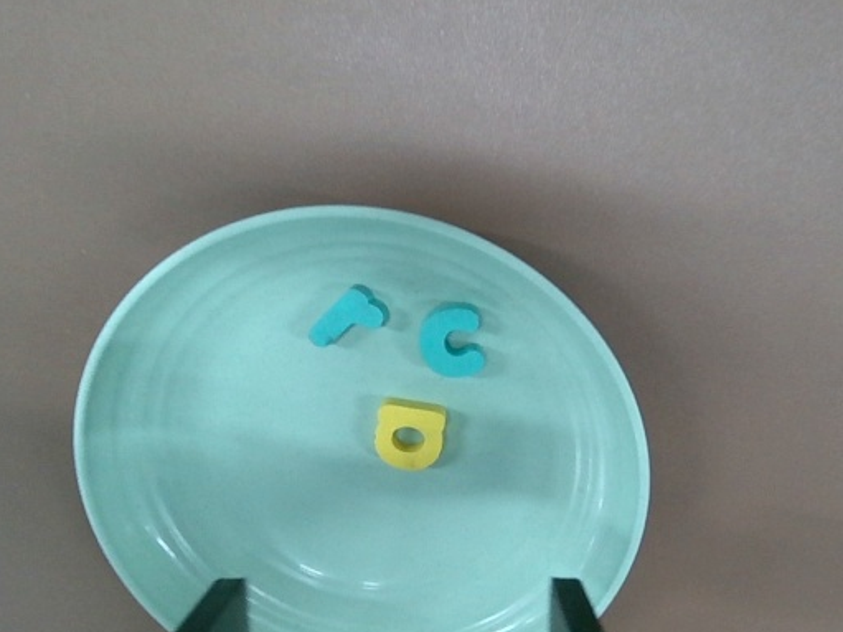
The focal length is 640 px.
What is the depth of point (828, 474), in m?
0.24
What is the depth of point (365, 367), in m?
0.23
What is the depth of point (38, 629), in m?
0.29
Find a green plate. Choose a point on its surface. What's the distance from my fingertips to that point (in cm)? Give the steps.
Where the fingertips would meet: at (398, 602), depth ≈ 16.4 cm
Green plate: at (220, 451), depth ≈ 24.2 cm
Forward = object depth - fingertip depth = 24.2 - 16.4 = 7.8 cm
Right of the fingertips ≈ -7.3 cm
Down from the fingertips ≈ -2.8 cm
Distance = √(forward² + right² + down²) = √(7.8² + (-7.3)² + (-2.8)²) = 11.0 cm
